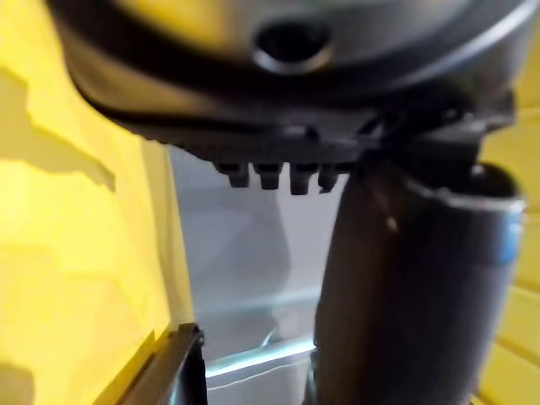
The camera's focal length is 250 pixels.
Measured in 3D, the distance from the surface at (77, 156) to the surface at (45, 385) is 11.5 cm.
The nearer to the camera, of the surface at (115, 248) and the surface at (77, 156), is the surface at (77, 156).
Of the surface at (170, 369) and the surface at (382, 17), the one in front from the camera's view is the surface at (382, 17).
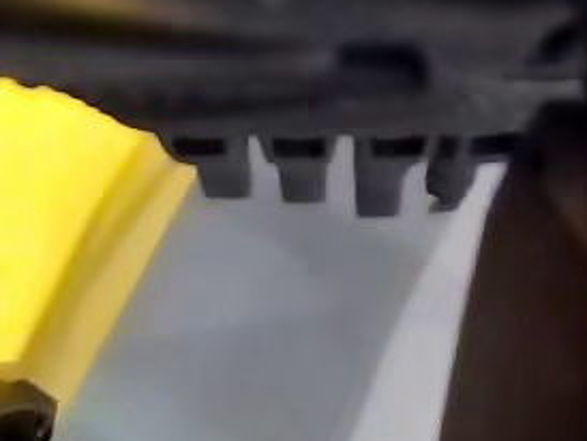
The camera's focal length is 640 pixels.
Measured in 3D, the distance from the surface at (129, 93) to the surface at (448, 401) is 4.8 cm.
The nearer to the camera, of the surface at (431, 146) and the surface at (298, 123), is the surface at (298, 123).
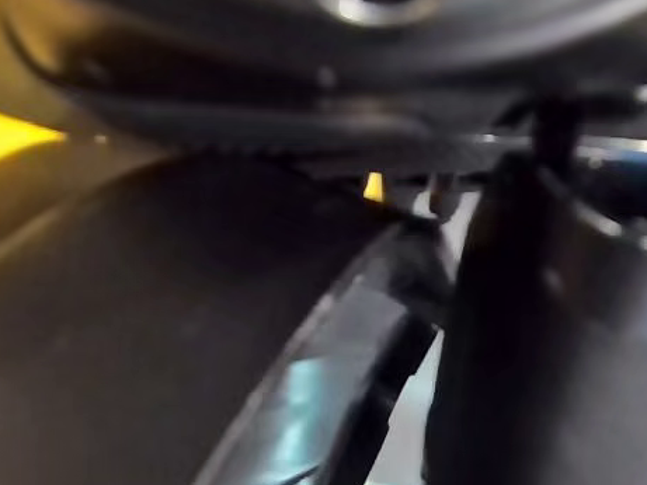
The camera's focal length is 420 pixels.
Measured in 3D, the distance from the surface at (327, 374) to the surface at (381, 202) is 5.4 cm.
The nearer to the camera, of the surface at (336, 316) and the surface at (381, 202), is the surface at (381, 202).
